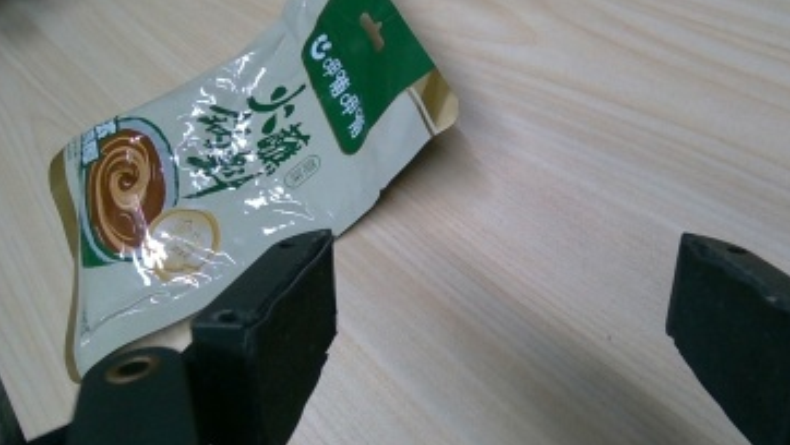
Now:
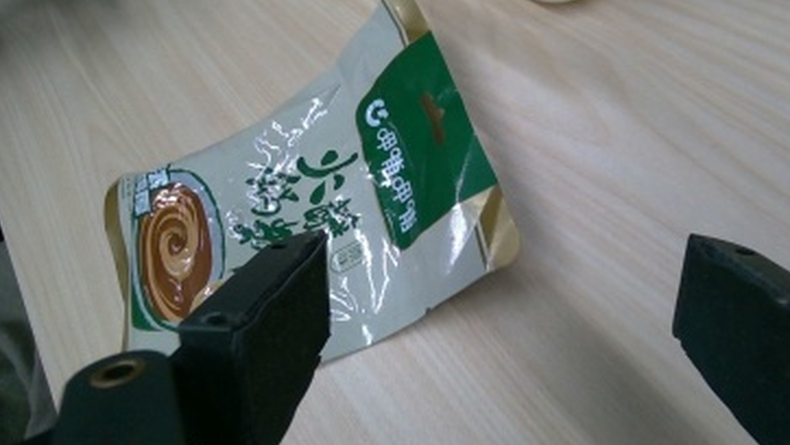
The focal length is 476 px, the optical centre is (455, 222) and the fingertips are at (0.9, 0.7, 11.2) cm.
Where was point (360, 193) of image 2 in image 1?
[310, 116]
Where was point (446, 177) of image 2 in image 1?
[387, 77]
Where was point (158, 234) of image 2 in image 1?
[107, 176]
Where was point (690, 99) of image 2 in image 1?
out of view
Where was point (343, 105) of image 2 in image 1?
[289, 50]
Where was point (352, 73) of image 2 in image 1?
[295, 20]
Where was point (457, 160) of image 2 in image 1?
[396, 60]
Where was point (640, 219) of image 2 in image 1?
[572, 94]
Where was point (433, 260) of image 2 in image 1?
[381, 148]
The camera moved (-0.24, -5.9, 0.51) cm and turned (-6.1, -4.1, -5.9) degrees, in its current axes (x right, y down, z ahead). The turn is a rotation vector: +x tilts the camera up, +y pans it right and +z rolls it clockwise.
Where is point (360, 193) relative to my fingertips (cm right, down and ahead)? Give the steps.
Same point in image 1: (310, 116)
Lens distortion: small
With the camera's turn undone = (310, 116) rotated by (6.1, 4.1, 5.9) degrees = (357, 51)
Shift in y = 51 - 193 = -142 px
Pixels from centre = 51 - 222 = -171 px
Depth = (focal length × move down - pixels from centre × move ahead) / shift = (476 × (-5.9) - (-171) × 0.51) / (-142) = (-2808.4 - (-87.21)) / (-142) = -2721.19 / (-142) = 19.2 cm
Right of the camera = (x - centre x) × depth / focal length = (360 - 455) × 19.2 / 476 = -3.8 cm
Down from the camera = (y - centre y) × depth / focal length = (193 - 222) × 19.2 / 476 = -1.2 cm
Offset = (right, down, depth) - fingertips = (-3.8, -1.2, 19.2) - (0.9, 0.7, 11.2) = (-4.7, -1.9, 8.0) cm
Would the fingertips close on that exact spot? no
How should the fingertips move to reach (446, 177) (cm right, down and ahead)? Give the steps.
Same point in image 1: (387, 77)
Lens distortion: small
With the camera's turn undone = (387, 77) rotated by (6.1, 4.1, 5.9) degrees = (438, 16)
Shift in y = 16 - 177 = -161 px
Pixels from centre = 16 - 222 = -206 px
Depth = (focal length × move down - pixels from centre × move ahead) / shift = (476 × (-5.9) - (-206) × 0.51) / (-161) = (-2808.4 - (-105.06)) / (-161) = -2703.34 / (-161) = 16.8 cm
Right of the camera = (x - centre x) × depth / focal length = (446 - 455) × 16.8 / 476 = -0.3 cm
Down from the camera = (y - centre y) × depth / focal length = (177 - 222) × 16.8 / 476 = -1.6 cm
Offset = (right, down, depth) - fingertips = (-0.3, -1.6, 16.8) - (0.9, 0.7, 11.2) = (-1.2, -2.3, 5.6) cm
Would the fingertips close on that exact spot? no
